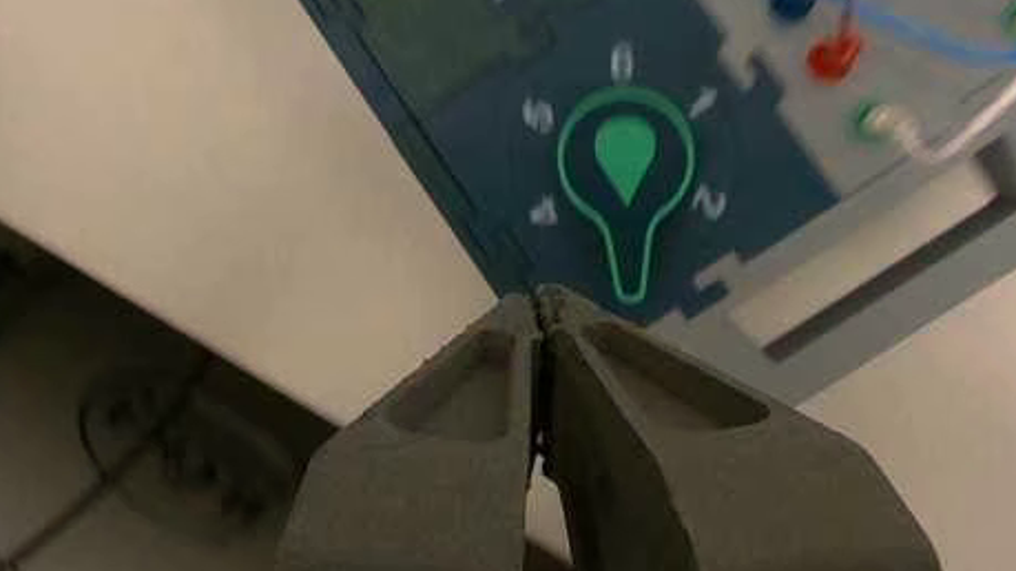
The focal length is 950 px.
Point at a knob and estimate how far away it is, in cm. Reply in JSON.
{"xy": [625, 187], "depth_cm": 28.7}
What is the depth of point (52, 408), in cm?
65.4
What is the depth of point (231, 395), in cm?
73.5
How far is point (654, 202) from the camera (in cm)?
28.5
